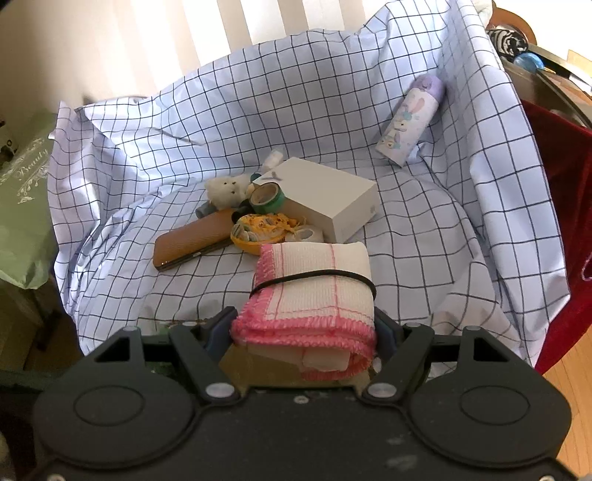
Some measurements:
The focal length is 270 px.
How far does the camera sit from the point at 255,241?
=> The depth is 35 centimeters.
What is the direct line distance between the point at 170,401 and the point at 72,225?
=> Best guess: 53 centimeters.
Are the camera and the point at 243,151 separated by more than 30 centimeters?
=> yes
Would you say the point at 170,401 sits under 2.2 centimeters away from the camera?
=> no
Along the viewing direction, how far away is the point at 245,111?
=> It's about 52 centimeters away.
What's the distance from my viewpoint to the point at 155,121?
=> Somewhere near 54 centimeters.
